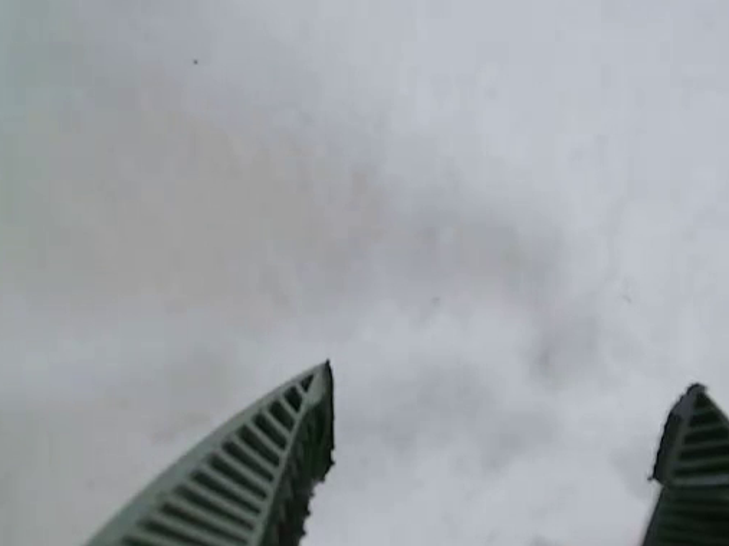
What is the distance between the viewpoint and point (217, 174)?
13.7 cm

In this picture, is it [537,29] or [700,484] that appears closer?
[700,484]

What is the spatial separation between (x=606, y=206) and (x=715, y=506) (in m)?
0.07

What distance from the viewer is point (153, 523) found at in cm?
8.4

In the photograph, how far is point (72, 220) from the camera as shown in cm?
13.6

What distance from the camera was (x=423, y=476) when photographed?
14.1cm

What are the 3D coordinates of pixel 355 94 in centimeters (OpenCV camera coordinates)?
(-0.2, -3.8, 13.7)

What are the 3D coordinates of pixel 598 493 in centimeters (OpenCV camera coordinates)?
(5.2, 4.9, 14.3)

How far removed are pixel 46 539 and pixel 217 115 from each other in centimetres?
9.6

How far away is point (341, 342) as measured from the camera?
0.14 meters

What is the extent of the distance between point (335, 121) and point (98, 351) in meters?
0.07

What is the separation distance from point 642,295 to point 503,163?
0.138 feet

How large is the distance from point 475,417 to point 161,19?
0.351 feet

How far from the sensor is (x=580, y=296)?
0.14 meters

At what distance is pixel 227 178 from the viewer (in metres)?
0.14

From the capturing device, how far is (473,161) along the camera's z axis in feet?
0.46

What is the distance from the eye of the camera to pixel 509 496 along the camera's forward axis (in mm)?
142

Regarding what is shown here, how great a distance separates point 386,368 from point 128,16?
0.298ft

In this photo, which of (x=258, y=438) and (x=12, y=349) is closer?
(x=258, y=438)

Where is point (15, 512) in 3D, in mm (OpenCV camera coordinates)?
(-74, 50, 138)
